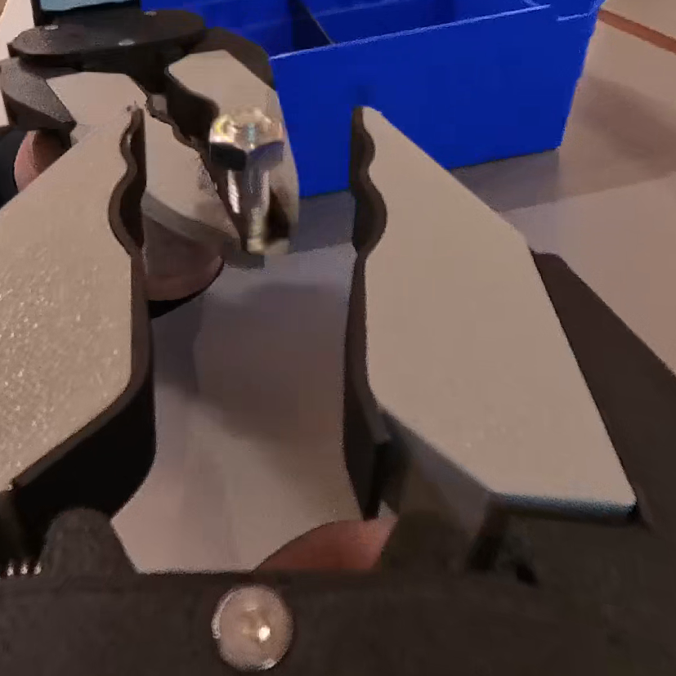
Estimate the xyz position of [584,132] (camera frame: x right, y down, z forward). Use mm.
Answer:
(160, -142, 444)

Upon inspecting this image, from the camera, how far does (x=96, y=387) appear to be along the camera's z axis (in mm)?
73

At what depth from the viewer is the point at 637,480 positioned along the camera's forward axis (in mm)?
74

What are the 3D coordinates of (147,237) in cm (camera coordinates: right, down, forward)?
(-6.9, -3.7, 22.5)

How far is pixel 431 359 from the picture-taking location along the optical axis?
0.268 feet

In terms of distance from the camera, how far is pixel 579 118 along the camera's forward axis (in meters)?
0.457

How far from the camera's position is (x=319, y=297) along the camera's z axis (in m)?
0.346

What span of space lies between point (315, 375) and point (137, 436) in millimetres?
236

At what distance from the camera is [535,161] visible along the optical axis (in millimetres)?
421

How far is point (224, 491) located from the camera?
273mm

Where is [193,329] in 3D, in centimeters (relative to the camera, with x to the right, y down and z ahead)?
(-7.6, -0.8, 33.5)

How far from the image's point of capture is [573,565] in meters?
0.068

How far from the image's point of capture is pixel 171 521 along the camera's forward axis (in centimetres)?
26.6

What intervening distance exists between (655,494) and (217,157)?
0.331ft
